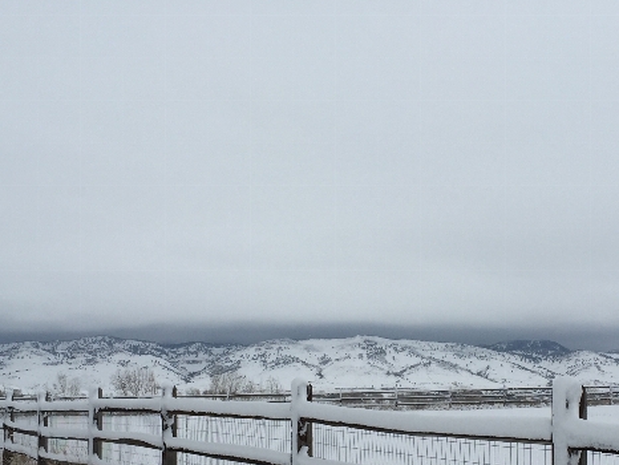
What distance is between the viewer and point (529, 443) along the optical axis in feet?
14.1

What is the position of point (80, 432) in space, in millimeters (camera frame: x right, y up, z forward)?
(-3453, -3060, 11059)

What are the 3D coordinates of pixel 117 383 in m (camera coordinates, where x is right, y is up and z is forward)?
(-13.18, -10.58, 50.65)

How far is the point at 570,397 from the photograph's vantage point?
4.01 m

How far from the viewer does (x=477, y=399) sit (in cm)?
3419

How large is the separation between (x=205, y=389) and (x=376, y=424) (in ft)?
122

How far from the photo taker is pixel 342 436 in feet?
62.8

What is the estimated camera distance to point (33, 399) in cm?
1388

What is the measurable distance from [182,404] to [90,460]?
2.84 meters

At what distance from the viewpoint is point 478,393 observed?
110 ft

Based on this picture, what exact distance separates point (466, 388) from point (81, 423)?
18977 millimetres

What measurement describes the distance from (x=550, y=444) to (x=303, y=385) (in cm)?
257

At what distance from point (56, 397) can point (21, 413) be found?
163cm

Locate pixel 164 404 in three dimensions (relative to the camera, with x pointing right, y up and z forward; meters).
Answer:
(-1.68, -2.02, 8.42)

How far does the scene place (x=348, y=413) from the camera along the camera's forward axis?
5795mm

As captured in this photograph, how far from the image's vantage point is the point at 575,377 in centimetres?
428

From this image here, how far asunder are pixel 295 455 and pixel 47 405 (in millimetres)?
7461

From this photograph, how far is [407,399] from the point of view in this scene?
108ft
